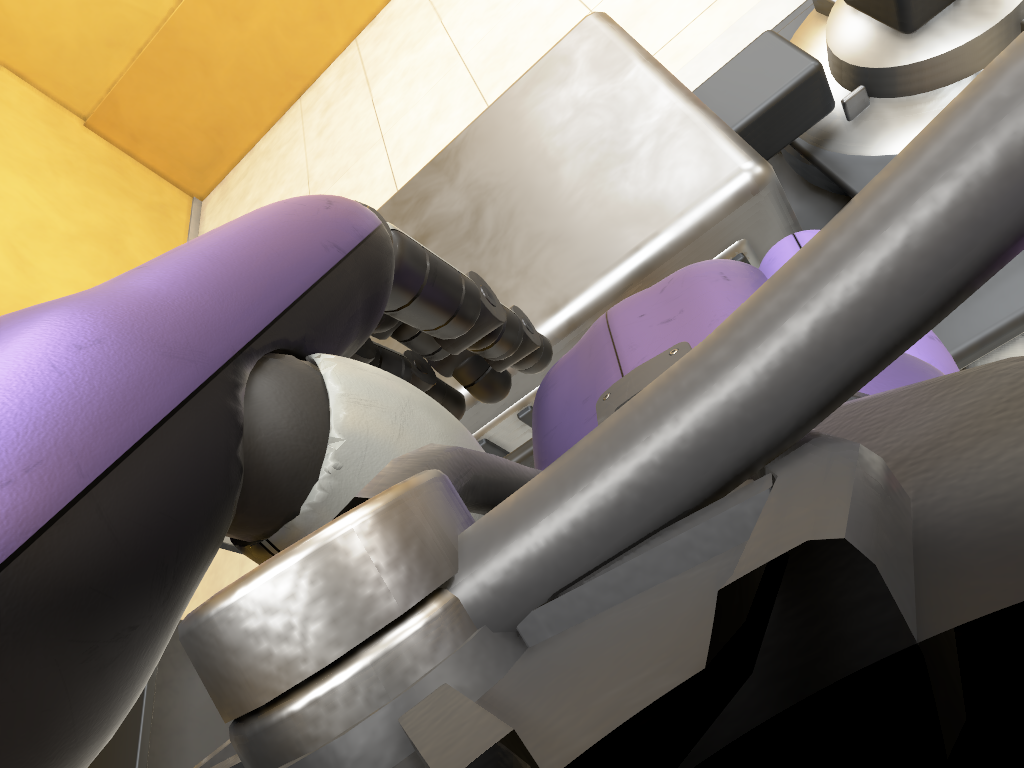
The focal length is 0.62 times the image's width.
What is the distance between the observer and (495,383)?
352 millimetres

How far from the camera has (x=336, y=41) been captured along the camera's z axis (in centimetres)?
458.4

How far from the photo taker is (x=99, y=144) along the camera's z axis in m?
4.564

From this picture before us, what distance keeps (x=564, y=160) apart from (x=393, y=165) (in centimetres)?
299.3

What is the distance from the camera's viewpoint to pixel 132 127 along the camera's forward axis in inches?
182.52

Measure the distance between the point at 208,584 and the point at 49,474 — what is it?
3002 mm

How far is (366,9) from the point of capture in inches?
176.78

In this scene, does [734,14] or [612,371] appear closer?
[612,371]

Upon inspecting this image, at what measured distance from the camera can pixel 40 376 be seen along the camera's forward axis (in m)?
0.092

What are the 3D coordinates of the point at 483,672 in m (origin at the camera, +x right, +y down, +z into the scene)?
(-0.001, 0.012, 0.028)

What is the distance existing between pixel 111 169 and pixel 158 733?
4.294 m

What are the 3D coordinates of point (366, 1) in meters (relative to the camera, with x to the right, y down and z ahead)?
(-1.007, -2.648, 4.456)

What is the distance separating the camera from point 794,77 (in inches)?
21.94

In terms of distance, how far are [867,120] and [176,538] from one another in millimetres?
695

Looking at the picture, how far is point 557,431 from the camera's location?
0.695 ft

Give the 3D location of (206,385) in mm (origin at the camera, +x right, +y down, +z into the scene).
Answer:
(-52, 0, 110)

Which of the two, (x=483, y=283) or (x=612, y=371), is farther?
(x=483, y=283)

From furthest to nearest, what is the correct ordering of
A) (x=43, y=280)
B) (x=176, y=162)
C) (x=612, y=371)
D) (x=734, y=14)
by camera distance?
1. (x=176, y=162)
2. (x=43, y=280)
3. (x=734, y=14)
4. (x=612, y=371)

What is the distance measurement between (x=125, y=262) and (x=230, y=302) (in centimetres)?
465.8

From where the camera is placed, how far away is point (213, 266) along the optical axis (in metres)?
0.133

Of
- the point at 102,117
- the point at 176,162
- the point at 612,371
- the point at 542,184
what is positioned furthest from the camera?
the point at 176,162

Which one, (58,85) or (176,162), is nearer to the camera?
(58,85)

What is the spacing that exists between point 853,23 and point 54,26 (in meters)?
5.213
